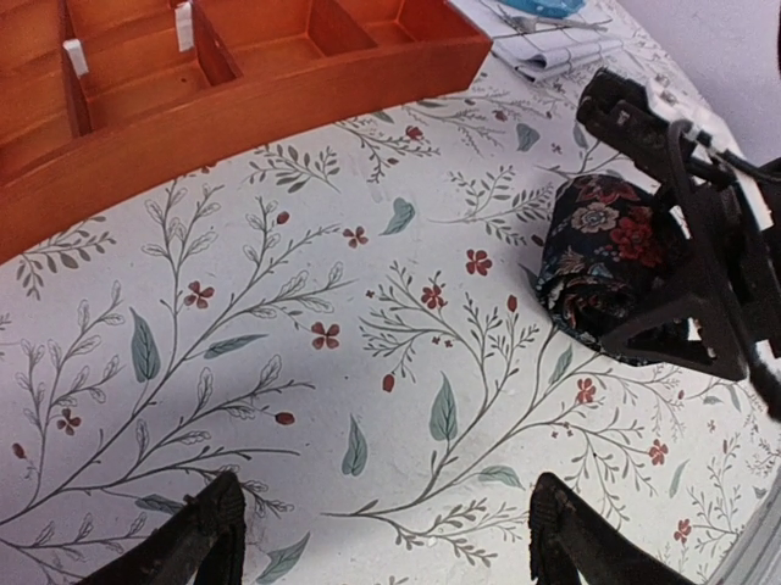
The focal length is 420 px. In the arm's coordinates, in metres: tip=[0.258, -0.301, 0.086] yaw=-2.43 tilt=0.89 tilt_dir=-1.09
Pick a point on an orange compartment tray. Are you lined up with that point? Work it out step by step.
Orange compartment tray: at (126, 98)
Going straight down, the gripper lands at: (337, 480)
Gap right in the image ≈ -0.147 m
Gap up in the image ≈ 0.201 m
Image right, in the arm's axes = (cos(yaw), sin(yaw)) = (cos(-2.43), sin(-2.43)) = (-0.757, -0.653)
Image up, in the arm's axes = (-sin(yaw), cos(yaw)) = (0.653, -0.757)
Move = gap right * image right + gap up * image up = -0.147 * (-0.757, -0.653) + 0.201 * (0.653, -0.757) = (0.243, -0.056) m
Goal = tip + move = (0.258, -0.301) + (0.243, -0.056) = (0.501, -0.357) m
Length of the move = sqrt(0.243^2 + (-0.056)^2) = 0.249 m
Lined up (within 0.02 m)? 0.249 >= 0.02, so no
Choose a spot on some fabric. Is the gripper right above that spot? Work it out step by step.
Fabric: at (614, 249)
Going straight down, the gripper lands at: (337, 480)
Gap right in the image ≈ 0.117 m
Gap up in the image ≈ 0.097 m
Image right, in the arm's axes = (cos(yaw), sin(yaw)) = (cos(-2.43), sin(-2.43)) = (-0.757, -0.653)
Image up, in the arm's axes = (-sin(yaw), cos(yaw)) = (0.653, -0.757)
Move = gap right * image right + gap up * image up = 0.117 * (-0.757, -0.653) + 0.097 * (0.653, -0.757) = (-0.025, -0.150) m
Goal = tip + move = (0.258, -0.301) + (-0.025, -0.150) = (0.233, -0.451) m
Length of the move = sqrt((-0.025)^2 + (-0.150)^2) = 0.152 m
Lined up (within 0.02 m)? 0.152 >= 0.02, so no
